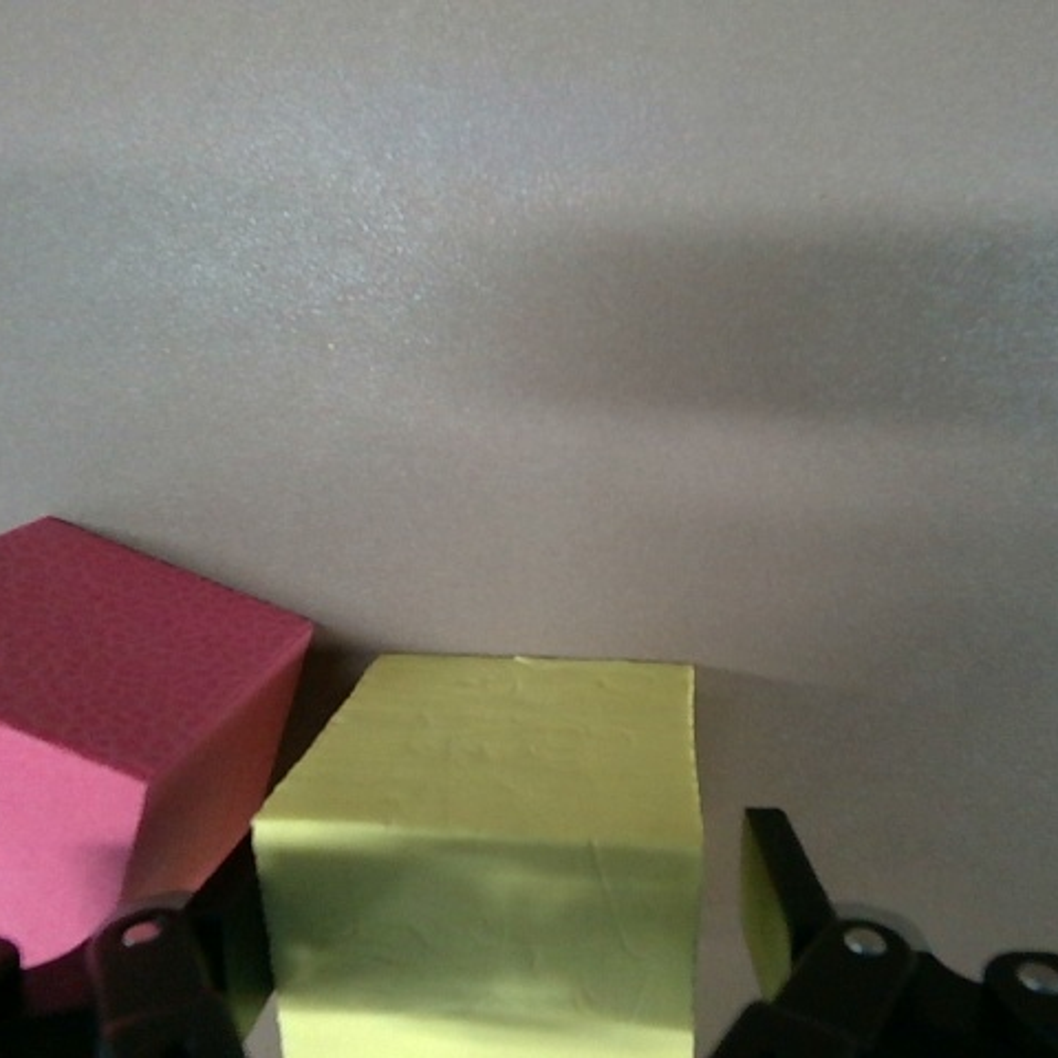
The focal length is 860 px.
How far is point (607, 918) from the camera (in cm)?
11.9
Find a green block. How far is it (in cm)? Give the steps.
Position in the image: (479, 849)
Edges: (256, 857), (699, 857)
Size in pixels = 699 - 256 = 443 px
True size ≈ 6.2 cm
Distance from the camera = focal length × true size / size in pixels = 860 × 6.2 / 443 = 12.0 cm
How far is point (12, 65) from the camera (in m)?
0.15
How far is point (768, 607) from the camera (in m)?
0.17
